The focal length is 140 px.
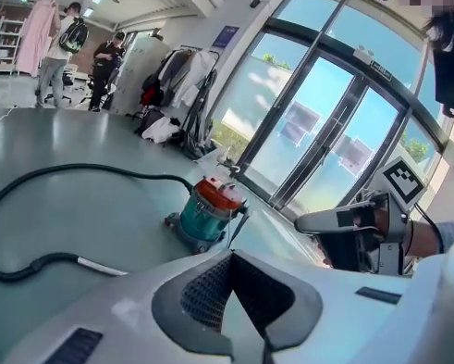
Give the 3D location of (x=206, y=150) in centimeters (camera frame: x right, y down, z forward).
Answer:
(-35.3, -54.7, 238.6)

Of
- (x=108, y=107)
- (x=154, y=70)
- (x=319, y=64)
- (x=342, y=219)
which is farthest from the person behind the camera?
(x=108, y=107)

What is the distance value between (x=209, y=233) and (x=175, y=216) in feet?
0.824

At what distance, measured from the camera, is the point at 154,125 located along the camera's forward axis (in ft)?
5.690

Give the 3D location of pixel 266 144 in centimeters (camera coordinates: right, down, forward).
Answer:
(58.1, -55.6, 197.1)

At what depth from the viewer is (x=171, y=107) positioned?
2083 millimetres

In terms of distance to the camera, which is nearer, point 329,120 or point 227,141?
point 329,120

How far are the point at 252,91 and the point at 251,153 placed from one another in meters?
0.992

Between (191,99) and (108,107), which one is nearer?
(191,99)

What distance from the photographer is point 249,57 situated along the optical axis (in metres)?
1.847

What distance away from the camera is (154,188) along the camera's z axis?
3.667 ft

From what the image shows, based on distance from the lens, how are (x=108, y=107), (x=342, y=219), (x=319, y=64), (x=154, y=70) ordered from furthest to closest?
(x=108, y=107) > (x=154, y=70) > (x=319, y=64) > (x=342, y=219)

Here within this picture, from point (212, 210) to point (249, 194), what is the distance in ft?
4.586

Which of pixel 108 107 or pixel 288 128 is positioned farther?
pixel 108 107

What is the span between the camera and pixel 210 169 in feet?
6.495

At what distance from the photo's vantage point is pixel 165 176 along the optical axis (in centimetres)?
102.3

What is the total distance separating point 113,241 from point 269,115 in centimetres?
216.4

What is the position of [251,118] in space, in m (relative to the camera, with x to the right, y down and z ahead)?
(0.382, -0.968, 2.029)

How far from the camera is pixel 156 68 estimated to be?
6.346ft

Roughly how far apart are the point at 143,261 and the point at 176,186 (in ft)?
2.588

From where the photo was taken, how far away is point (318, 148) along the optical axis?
1648mm

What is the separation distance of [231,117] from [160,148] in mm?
1219

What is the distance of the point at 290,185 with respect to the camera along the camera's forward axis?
1884 mm
